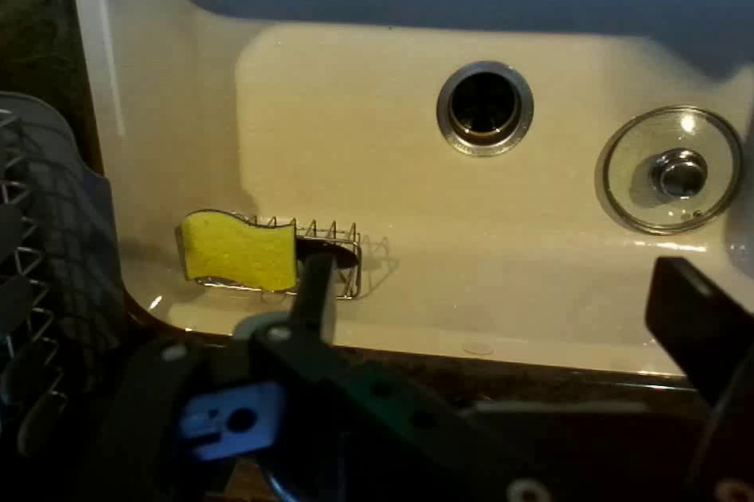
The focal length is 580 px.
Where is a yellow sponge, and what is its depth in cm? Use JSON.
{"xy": [239, 250], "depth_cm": 60.6}
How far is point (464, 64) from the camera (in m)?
0.664
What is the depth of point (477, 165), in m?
0.710
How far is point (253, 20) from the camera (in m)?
0.664
